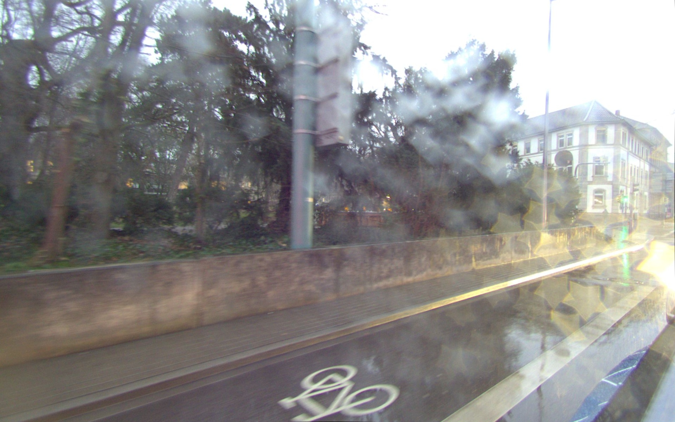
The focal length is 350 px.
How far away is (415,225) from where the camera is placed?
883 cm

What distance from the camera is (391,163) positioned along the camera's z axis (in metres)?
10.1

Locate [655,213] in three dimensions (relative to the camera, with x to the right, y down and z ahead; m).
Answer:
(53.77, 1.02, 58.21)

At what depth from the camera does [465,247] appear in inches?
310

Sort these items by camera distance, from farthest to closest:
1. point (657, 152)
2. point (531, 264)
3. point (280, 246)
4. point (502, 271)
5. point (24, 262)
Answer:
point (657, 152)
point (531, 264)
point (502, 271)
point (280, 246)
point (24, 262)

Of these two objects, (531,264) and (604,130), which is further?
(604,130)

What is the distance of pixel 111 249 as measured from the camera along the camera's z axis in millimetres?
8496

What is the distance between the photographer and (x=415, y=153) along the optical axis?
11994 mm

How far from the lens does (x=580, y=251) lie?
12458 mm

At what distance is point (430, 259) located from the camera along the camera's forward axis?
276 inches

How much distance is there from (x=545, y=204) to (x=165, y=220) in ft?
47.8

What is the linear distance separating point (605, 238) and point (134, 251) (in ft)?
60.2

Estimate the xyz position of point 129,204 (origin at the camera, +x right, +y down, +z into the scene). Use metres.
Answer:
(-7.04, -0.07, 12.05)

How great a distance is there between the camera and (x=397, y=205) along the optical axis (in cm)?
925

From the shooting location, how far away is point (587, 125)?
43895 millimetres

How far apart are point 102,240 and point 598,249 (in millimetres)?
16708

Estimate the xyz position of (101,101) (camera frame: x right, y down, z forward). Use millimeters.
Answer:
(-3480, -1532, 5251)

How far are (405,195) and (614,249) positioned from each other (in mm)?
9810

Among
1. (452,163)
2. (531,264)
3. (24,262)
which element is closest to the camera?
(24,262)

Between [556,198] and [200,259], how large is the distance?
14497 mm

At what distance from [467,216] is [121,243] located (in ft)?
35.3

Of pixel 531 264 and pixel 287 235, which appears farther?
pixel 287 235

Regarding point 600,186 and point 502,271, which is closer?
point 502,271
